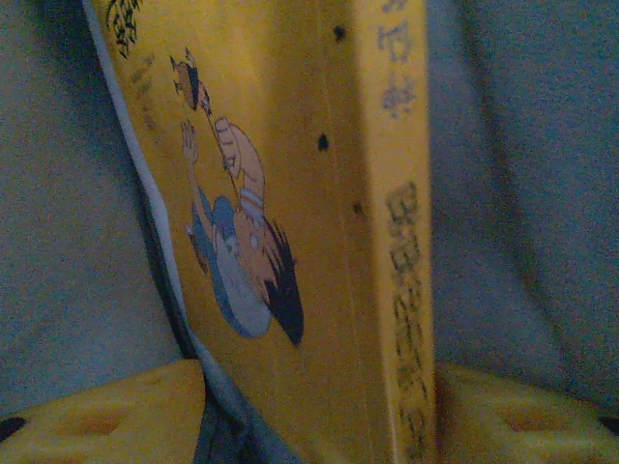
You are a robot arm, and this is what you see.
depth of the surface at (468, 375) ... 80 mm.
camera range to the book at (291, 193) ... 67 mm.
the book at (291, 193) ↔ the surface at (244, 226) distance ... 22 mm.
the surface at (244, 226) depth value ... 85 mm.
